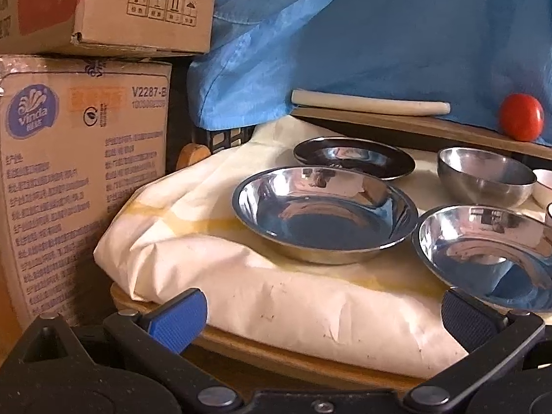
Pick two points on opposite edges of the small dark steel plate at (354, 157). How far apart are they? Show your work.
Physical size ≈ 16.3 cm
Edge pixels: (296, 144), (415, 168)
Size in the image = √((415 - 296)² + (168 - 144)²) = 121 px
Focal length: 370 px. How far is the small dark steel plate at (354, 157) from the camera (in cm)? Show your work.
Depth = focal length × physical size / size in the image = 370 × 16.3 / 121 = 49.8 cm
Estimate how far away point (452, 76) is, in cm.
51.1
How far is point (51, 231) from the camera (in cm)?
24.4
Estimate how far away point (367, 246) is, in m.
0.29
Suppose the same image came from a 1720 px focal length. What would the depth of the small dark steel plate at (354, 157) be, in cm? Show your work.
Depth = focal length × physical size / size in the image = 1720 × 16.3 / 121 = 231.7 cm
